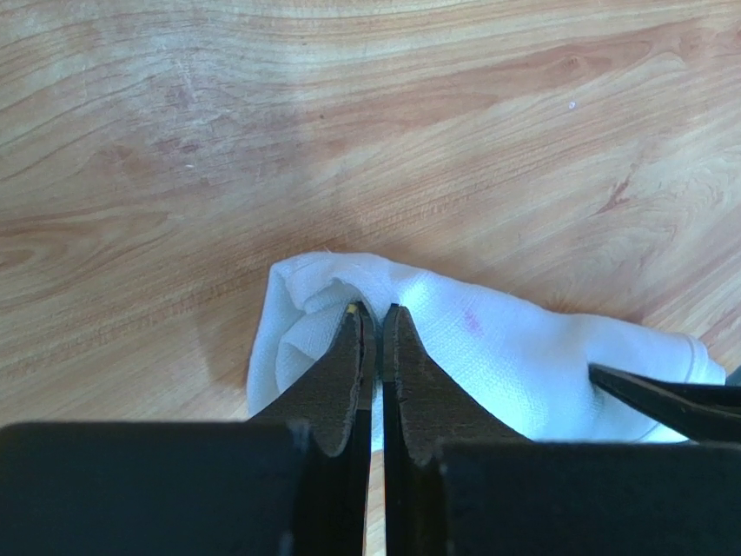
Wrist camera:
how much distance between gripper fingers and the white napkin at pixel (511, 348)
The fingertips are 5.9 centimeters from the white napkin at pixel (511, 348).
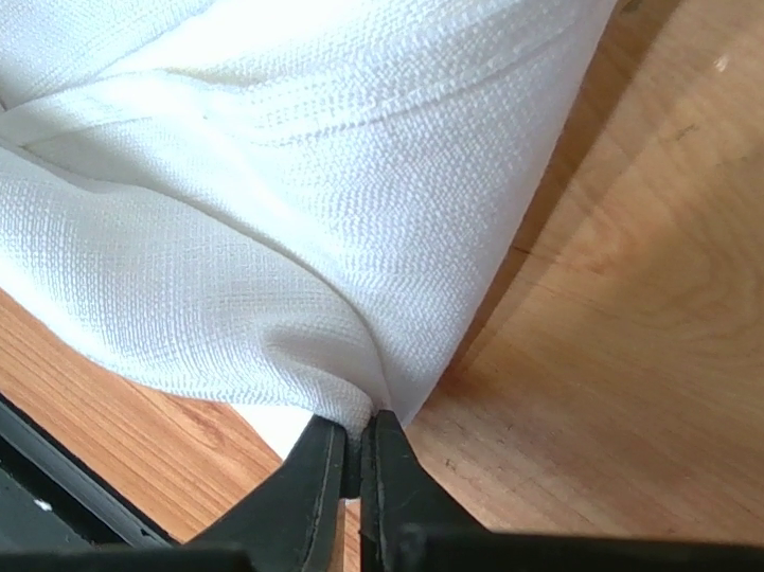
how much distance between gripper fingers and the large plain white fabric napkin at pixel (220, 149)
The fingertips are 6.3 centimeters from the large plain white fabric napkin at pixel (220, 149).
